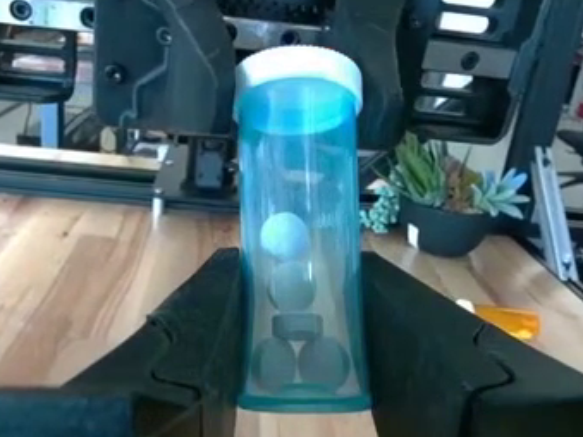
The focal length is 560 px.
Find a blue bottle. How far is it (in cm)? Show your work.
Pixel: (300, 97)
Edges: (300, 47), (304, 411)
Apparent size = sqrt((304 - 300)**2 + (411 - 47)**2) = 364 px
Actual size ~ 6.3 cm
Distance from the camera = focal length * actual size / apparent size = 560 * 6.3 / 364 = 9.7 cm
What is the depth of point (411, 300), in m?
0.082
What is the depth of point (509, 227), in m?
0.658
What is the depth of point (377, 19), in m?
0.153
